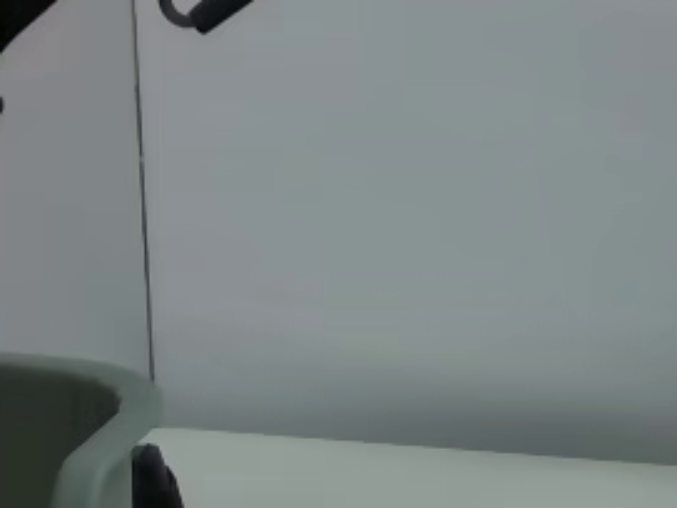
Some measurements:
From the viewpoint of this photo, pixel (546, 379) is 902 mm away.
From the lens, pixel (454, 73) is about 876 mm away.
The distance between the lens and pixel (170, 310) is 938 mm.
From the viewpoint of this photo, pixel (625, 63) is 859 mm away.
